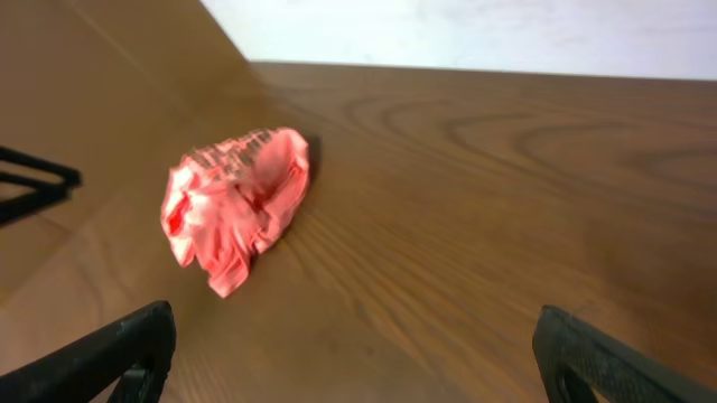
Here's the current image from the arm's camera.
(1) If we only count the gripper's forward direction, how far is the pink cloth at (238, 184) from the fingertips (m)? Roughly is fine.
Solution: 0.40 m
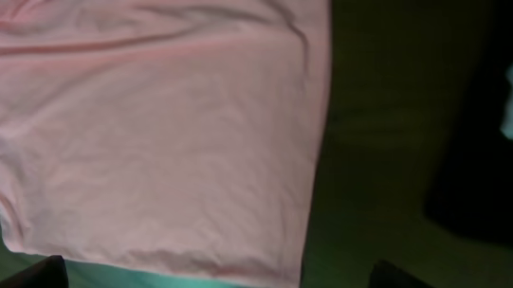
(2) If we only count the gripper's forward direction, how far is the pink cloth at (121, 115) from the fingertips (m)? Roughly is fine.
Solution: 0.29 m
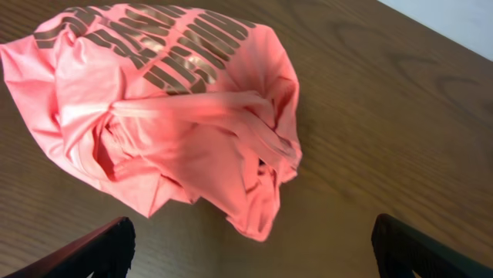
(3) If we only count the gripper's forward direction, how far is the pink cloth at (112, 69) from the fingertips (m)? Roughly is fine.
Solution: 0.17 m
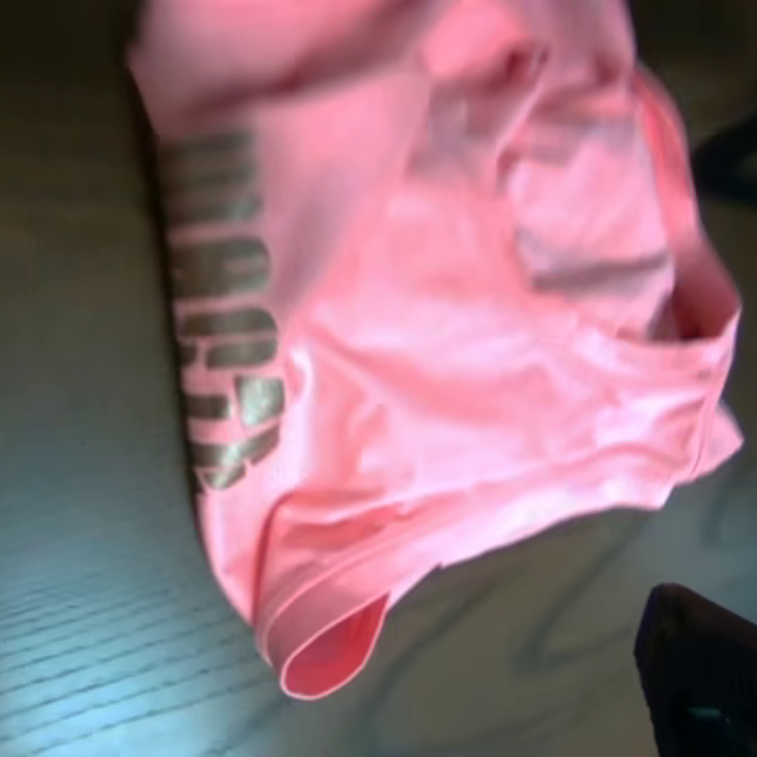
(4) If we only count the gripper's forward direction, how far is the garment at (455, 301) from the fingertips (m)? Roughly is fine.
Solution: 0.17 m
